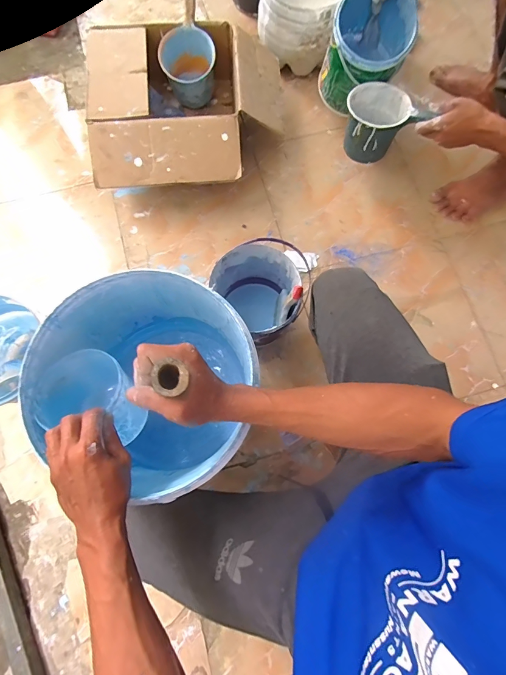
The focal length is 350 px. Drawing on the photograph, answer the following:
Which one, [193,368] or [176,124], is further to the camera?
[176,124]

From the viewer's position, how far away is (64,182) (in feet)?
3.115

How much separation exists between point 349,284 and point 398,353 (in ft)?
0.448

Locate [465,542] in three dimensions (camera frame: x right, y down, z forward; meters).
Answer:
(0.157, 0.151, 0.255)

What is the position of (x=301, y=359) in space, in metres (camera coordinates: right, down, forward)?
(0.117, 0.052, 0.826)

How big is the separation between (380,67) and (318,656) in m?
1.029

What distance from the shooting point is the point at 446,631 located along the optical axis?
0.212 metres

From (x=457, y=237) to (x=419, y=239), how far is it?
3.76 inches

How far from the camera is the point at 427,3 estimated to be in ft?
3.755

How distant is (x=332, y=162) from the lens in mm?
973

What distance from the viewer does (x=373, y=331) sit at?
0.549m

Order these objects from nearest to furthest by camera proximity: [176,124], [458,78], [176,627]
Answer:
[176,627] < [176,124] < [458,78]

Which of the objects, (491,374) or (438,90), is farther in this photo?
(438,90)

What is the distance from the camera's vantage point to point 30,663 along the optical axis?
656 mm

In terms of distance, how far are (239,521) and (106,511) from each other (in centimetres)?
22.1

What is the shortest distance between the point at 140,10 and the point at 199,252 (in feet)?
2.872

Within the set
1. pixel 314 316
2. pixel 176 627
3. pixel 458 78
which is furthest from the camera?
pixel 458 78

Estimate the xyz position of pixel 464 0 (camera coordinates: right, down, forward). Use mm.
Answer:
(725, -1152, 1183)

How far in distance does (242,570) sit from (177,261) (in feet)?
2.287

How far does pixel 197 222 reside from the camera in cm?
96.0

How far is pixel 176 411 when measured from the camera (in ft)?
1.125

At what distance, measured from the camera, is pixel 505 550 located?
219mm

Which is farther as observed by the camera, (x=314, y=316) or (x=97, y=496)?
(x=314, y=316)
